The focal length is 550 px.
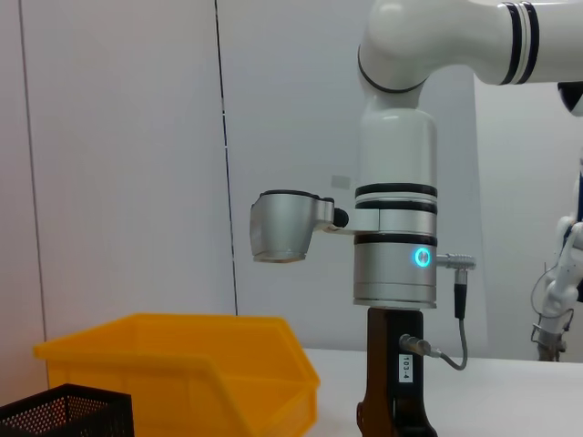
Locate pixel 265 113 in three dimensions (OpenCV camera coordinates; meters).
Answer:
(-0.033, -0.177, 0.913)

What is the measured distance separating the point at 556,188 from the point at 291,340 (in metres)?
1.927

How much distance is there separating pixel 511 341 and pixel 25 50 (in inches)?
83.50

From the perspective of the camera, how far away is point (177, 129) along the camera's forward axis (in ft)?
2.696

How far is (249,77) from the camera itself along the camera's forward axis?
92.2 centimetres

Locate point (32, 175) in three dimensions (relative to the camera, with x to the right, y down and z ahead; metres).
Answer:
(-0.260, -0.047, 0.575)

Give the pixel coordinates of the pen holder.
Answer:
(64,411)

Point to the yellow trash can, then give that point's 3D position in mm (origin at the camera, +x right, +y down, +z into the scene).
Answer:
(183, 365), at (-78, 111, 427)

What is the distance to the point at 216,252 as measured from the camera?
2.944 ft

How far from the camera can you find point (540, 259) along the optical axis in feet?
7.127

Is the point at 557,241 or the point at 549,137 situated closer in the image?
the point at 557,241

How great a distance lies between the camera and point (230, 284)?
3.051 feet

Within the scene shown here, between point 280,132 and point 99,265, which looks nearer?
point 99,265

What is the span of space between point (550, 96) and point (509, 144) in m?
0.231

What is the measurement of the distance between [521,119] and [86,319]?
200.0cm

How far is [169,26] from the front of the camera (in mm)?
824

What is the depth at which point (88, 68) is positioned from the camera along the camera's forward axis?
66.2 cm

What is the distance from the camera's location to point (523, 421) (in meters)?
0.541

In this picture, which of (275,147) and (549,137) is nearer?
(275,147)
